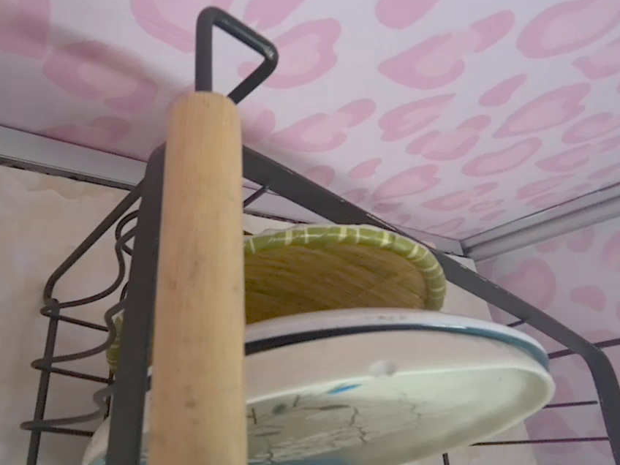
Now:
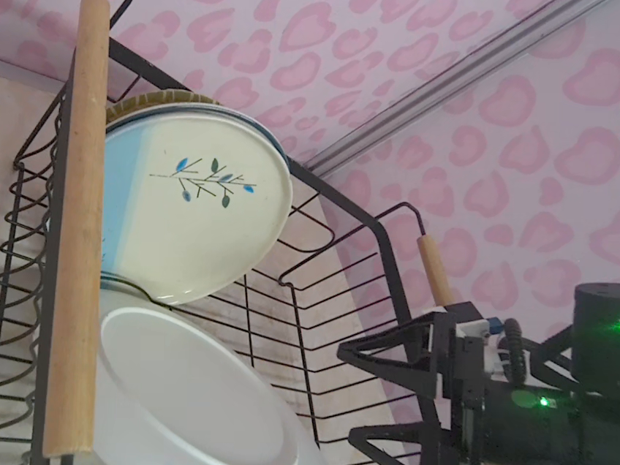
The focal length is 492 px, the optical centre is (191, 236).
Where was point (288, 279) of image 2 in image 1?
hidden
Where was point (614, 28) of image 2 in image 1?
out of view
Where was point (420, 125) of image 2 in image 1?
out of view
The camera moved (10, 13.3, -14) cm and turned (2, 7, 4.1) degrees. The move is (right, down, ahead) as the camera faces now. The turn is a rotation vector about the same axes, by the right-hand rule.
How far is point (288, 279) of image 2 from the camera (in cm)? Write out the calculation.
Same point in image 1: hidden, so can't triangulate
Depth by eye: about 69.3 cm
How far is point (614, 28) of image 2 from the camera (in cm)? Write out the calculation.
Same point in image 1: out of view, so can't triangulate
Depth by eye: about 64.4 cm
